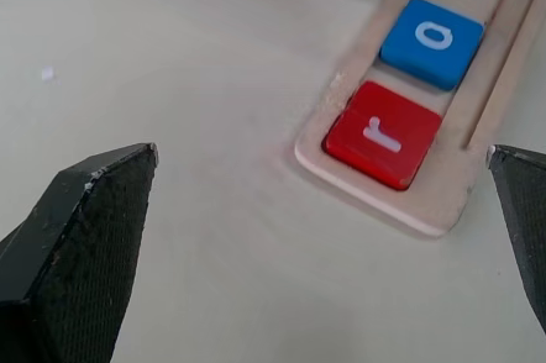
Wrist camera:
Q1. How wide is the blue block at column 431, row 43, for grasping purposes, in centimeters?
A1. I'd estimate 3 cm.

